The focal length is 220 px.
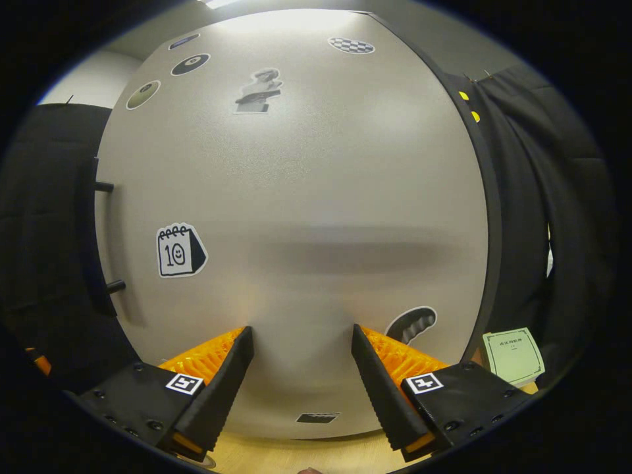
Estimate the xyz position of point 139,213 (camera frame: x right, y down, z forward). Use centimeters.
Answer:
(-14.7, -2.4, 12.9)

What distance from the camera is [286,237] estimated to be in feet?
0.445

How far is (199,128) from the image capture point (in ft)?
0.429

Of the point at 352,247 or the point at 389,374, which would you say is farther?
the point at 352,247

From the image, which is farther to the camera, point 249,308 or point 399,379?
point 249,308

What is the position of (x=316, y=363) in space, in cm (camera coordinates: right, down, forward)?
(0.2, 11.2, 13.7)

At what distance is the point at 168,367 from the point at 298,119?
0.197 meters

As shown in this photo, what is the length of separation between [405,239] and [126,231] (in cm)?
22.9

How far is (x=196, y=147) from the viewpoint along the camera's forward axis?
131 millimetres

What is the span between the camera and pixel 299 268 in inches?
5.36

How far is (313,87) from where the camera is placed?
0.136 m

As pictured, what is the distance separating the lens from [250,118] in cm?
13.3

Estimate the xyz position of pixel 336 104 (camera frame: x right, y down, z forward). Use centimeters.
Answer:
(1.8, -12.1, 13.7)

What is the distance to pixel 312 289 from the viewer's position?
0.137 meters

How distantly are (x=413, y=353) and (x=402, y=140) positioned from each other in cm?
16.7

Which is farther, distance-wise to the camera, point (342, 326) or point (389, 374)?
point (342, 326)

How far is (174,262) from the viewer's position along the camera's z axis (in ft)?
0.431

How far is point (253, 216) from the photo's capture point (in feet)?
0.441

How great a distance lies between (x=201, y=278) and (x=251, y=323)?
5.2cm

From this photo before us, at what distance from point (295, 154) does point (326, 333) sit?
5.73 inches

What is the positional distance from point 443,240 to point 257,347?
0.170 meters
